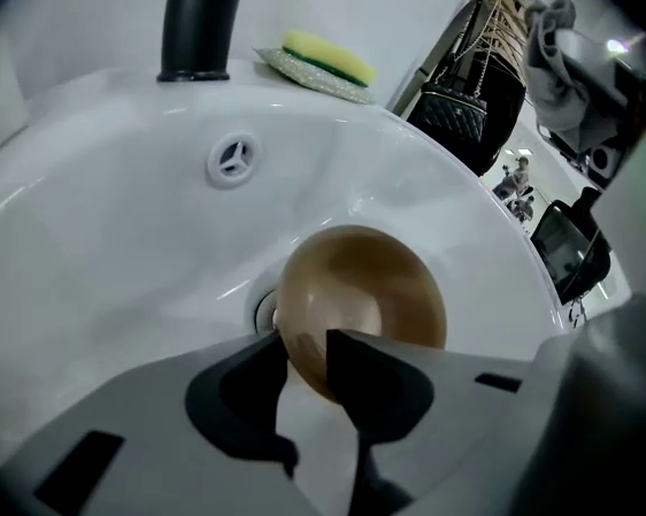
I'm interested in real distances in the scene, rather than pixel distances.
(1) how far between pixel (260, 108) and pixel (445, 114)
Solution: 52.2 cm
(2) How far does the camera sit from pixel (445, 114)?
Solution: Looks like 31.7 cm.
(3) Q: distance between pixel (220, 145) and pixel (255, 179)?
Solution: I'd say 3.1 cm.
(4) Depth estimate for pixel (260, 108), please.
Solution: That's 6.3 cm.
(5) Answer this for the image: pixel (309, 95) closer to the camera than pixel (428, 114)?
Solution: Yes
